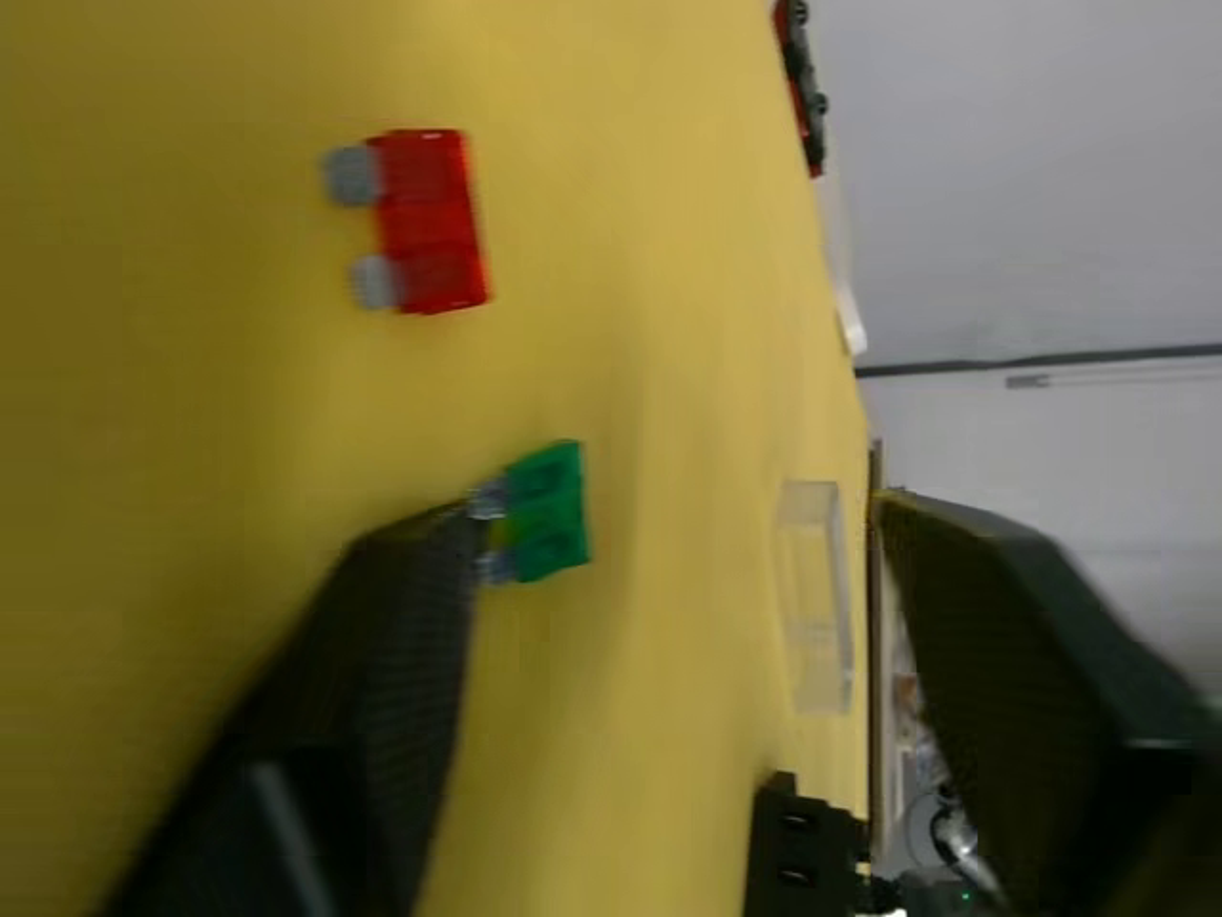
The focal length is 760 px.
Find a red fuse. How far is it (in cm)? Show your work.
Location: (413, 172)
Opposite edges: (390, 131), (427, 313)
Apparent size = sqrt((427 - 390)**2 + (313 - 131)**2) = 186 px
Real size ~ 2.0 cm
Distance = focal length * real size / apparent size = 760 * 2.0 / 186 = 8.2 cm
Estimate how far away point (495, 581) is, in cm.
10.4
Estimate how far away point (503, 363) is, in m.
0.109
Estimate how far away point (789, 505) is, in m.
0.289
